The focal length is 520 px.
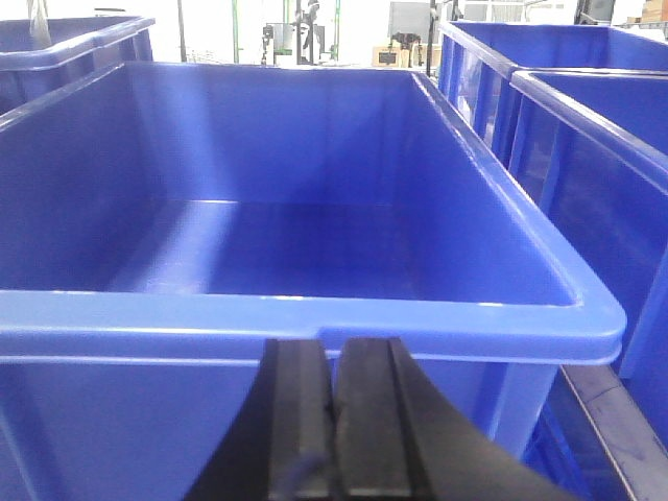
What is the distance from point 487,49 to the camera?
0.72 m

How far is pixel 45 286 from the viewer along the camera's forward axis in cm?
40.8

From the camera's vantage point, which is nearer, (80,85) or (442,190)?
(442,190)

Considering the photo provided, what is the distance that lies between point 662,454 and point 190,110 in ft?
1.79

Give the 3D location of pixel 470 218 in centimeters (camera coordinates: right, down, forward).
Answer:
(9.1, -1.0, 34.6)

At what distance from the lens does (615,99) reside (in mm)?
597

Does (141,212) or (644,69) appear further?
(644,69)

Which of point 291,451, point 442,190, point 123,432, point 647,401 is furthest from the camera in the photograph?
point 442,190

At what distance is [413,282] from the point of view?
499 mm

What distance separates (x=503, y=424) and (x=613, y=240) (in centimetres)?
23.4

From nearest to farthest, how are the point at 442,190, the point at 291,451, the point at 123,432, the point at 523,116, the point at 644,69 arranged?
the point at 291,451, the point at 123,432, the point at 442,190, the point at 523,116, the point at 644,69

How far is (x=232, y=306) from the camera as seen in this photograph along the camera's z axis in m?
0.19

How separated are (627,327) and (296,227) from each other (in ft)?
1.14

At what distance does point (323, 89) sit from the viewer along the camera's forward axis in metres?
0.60

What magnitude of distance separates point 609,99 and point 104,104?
0.55m

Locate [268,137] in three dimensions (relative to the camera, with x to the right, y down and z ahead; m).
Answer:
(-0.077, -0.116, 0.621)

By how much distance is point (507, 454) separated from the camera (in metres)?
0.07

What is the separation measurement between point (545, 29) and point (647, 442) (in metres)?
0.84

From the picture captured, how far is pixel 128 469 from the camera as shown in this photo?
0.757 feet

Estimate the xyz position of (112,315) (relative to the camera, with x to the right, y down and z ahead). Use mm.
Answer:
(-79, 29, 186)

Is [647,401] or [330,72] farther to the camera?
[330,72]

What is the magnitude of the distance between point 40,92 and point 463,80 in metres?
0.63

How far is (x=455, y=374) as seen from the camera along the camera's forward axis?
0.680ft
